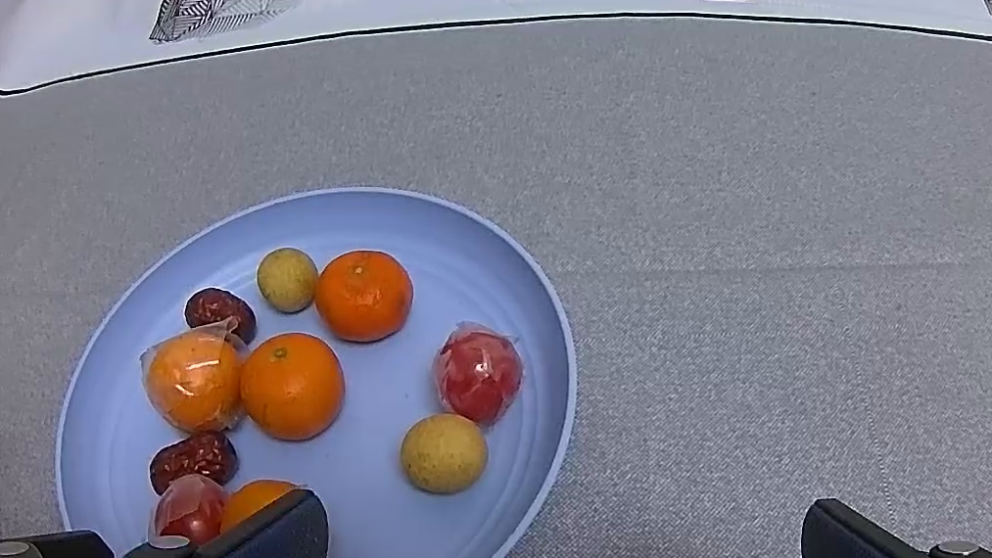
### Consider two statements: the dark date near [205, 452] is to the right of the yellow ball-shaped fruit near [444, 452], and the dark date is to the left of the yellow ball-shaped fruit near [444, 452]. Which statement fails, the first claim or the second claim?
The first claim

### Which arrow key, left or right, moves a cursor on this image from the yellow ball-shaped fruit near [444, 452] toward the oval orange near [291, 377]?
Left

